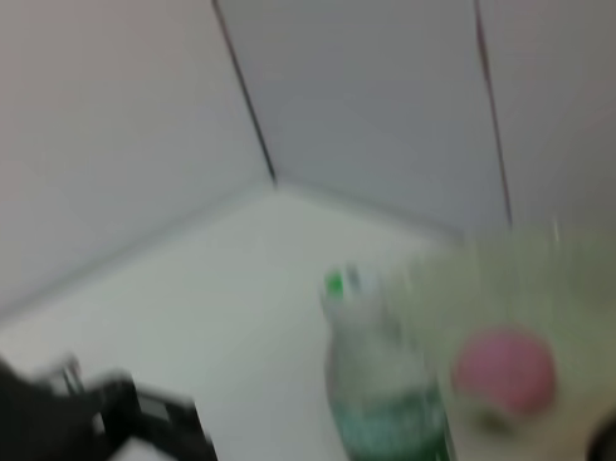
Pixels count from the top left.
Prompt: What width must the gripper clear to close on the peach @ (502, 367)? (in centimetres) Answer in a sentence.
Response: Width-wise, the peach @ (502, 367) comes in at 6.3 cm.

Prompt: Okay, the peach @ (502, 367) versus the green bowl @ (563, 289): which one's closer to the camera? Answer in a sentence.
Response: Of the peach @ (502, 367) and the green bowl @ (563, 289), nearest the camera position is the peach.

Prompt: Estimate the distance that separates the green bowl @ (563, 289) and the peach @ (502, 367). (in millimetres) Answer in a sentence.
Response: The actual distance between the green bowl @ (563, 289) and the peach @ (502, 367) is close to 129 mm.

